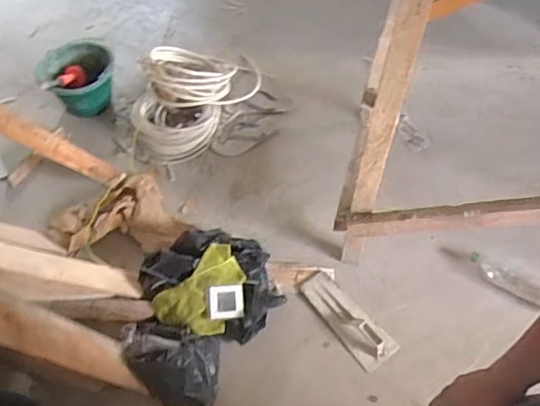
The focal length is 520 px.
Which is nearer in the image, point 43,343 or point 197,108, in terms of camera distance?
point 43,343

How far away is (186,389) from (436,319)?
0.709m

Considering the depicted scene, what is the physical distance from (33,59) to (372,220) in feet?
5.317

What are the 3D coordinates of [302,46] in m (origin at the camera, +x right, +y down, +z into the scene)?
(0.134, -0.647, 2.169)

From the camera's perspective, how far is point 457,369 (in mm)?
1389

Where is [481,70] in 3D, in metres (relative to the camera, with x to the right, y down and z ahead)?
(0.839, -0.527, 2.086)

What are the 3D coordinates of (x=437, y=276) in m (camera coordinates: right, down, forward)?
(0.494, 0.215, 1.544)

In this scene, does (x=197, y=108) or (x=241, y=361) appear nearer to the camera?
(x=241, y=361)

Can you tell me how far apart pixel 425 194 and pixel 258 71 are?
791 mm

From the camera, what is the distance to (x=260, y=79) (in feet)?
6.526

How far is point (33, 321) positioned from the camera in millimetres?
1014

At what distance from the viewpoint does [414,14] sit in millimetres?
1001

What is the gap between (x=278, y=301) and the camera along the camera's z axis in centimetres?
148.1

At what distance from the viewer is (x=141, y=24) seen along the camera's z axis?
87.99 inches

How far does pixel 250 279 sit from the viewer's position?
1.460 m

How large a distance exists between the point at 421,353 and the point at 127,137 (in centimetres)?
119.6

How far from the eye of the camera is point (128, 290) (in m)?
1.443

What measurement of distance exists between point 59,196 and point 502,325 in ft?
4.806

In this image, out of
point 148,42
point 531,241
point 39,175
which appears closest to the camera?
point 531,241

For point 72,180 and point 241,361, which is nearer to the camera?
point 241,361

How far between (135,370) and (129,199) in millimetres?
570

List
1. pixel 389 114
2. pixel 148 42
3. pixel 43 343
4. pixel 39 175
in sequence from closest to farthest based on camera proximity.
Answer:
pixel 43 343 < pixel 389 114 < pixel 39 175 < pixel 148 42

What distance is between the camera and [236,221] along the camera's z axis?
5.465 feet
